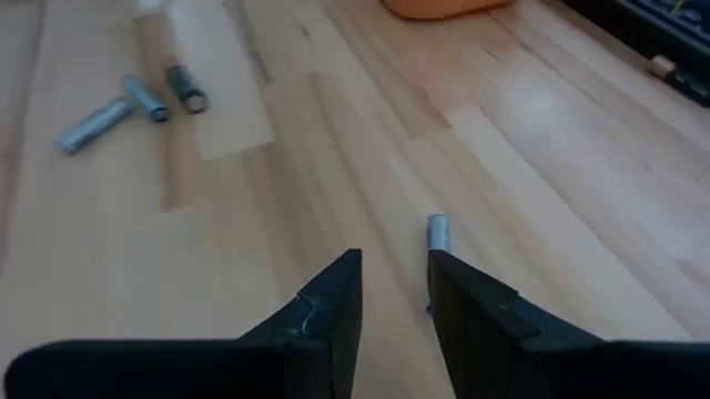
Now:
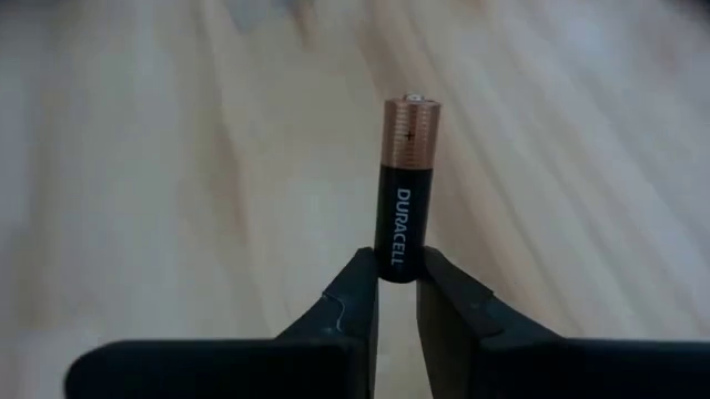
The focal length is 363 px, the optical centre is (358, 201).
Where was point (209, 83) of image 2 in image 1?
out of view
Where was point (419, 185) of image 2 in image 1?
moved
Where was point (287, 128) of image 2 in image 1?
hidden
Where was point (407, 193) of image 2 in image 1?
moved
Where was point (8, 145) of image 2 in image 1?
out of view
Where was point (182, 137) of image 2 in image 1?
out of view
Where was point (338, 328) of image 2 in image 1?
on the gripper
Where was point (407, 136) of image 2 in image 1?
moved
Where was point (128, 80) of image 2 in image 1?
out of view
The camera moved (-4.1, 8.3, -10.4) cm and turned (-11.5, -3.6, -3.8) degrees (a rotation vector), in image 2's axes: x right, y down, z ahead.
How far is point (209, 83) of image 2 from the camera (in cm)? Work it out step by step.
Match in image 1: out of view, so can't triangulate
Depth by eye ~ 27.2 cm
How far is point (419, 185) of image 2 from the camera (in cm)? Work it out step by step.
Match in image 1: it moved, so can't triangulate
Depth by eye ~ 9.3 cm
